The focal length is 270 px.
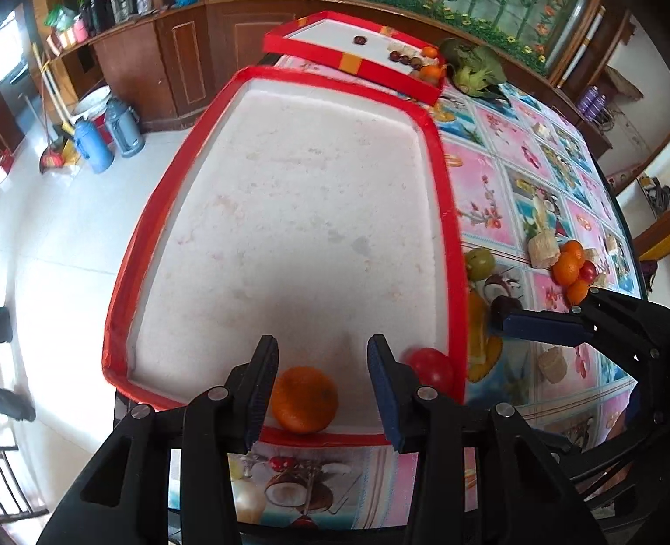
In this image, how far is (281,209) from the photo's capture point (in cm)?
18.3

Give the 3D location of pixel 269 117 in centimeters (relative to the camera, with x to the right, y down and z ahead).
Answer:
(-6.0, -14.6, 21.8)

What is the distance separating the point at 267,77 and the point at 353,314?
24.8cm

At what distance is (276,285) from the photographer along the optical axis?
0.162 meters

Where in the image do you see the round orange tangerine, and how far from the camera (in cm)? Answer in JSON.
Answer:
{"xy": [305, 399], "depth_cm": 11.4}

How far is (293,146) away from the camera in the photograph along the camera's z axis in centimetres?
20.9

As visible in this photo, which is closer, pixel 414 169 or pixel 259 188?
pixel 259 188

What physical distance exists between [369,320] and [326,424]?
0.236ft

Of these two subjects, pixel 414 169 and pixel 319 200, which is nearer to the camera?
pixel 319 200

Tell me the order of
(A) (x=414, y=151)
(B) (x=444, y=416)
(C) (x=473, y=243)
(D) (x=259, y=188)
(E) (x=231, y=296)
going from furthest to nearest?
(A) (x=414, y=151) > (C) (x=473, y=243) > (D) (x=259, y=188) > (E) (x=231, y=296) > (B) (x=444, y=416)

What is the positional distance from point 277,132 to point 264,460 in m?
0.250

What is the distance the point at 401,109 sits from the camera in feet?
0.807

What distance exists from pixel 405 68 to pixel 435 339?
410 mm

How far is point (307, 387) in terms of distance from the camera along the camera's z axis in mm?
118

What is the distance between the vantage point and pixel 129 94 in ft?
2.862

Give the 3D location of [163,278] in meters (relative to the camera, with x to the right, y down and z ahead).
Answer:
(-0.108, 0.004, 0.145)

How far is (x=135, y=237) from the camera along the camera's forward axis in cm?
12.2

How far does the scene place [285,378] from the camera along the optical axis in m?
0.119
